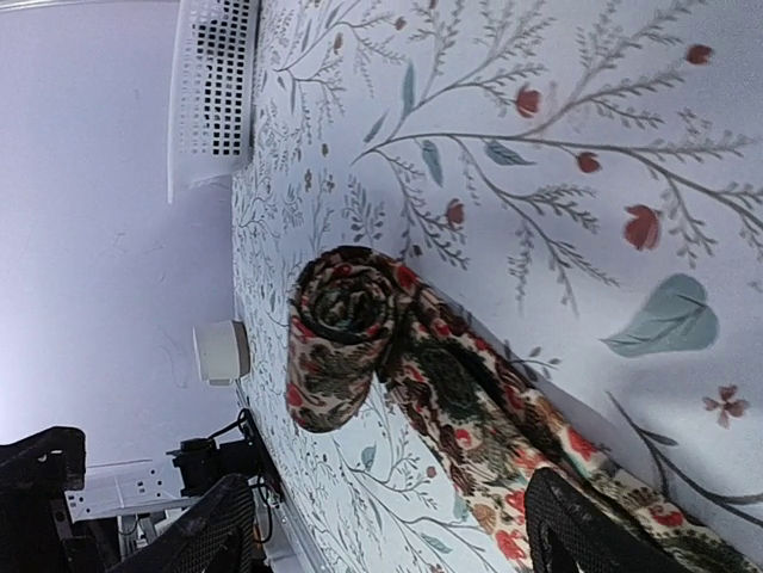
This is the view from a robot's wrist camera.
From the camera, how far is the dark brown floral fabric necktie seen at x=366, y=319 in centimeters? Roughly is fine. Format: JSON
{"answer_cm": 17}
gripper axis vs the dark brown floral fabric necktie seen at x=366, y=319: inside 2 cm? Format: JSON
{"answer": true}
